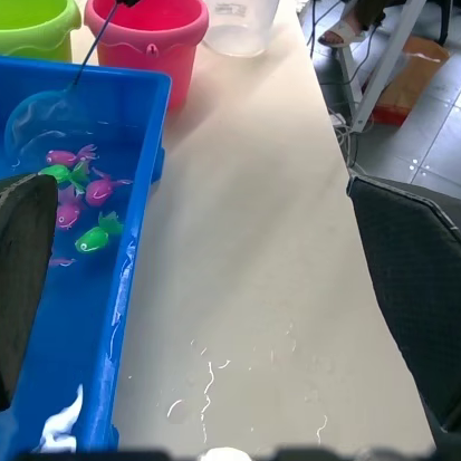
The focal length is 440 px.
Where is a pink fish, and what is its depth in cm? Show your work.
Pixel: (66, 159)
Opposite edges: (46, 161), (94, 153)
Span in the image = sqrt((94 - 46)**2 + (161 - 153)**2) = 49 px
Physical span ~ 4.0 cm
Depth = focal length * physical span / span in the image = 440 * 4.0 / 49 = 35.9 cm
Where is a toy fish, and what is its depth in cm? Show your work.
Pixel: (96, 238)
Opposite edges: (78, 250), (116, 218)
Span in the image = sqrt((116 - 78)**2 + (250 - 218)**2) = 50 px
Physical span ~ 3.5 cm
Depth = focal length * physical span / span in the image = 440 * 3.5 / 50 = 30.8 cm
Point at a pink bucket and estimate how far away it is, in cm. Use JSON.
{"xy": [155, 34], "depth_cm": 36.9}
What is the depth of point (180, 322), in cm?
30.0
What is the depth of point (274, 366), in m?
0.28
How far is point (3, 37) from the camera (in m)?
0.36
